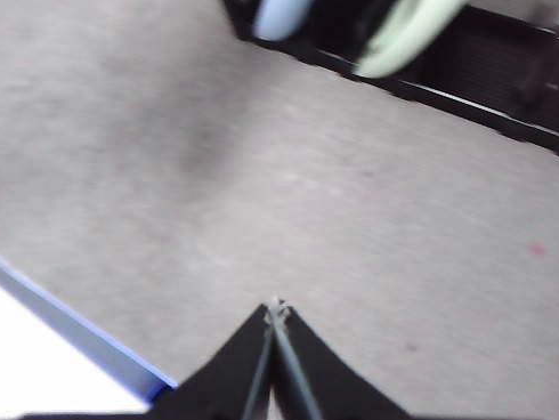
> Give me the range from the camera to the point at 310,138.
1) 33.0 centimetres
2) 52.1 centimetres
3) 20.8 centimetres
2
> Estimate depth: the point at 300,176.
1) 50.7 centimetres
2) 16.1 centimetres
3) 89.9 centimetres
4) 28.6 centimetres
1
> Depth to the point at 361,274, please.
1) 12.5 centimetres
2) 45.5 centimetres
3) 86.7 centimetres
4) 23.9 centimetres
2
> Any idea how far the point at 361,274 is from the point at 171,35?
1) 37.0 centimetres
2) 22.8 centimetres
1
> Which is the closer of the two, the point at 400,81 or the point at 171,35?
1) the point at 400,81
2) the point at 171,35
1
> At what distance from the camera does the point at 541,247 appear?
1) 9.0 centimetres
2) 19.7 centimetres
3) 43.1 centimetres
3
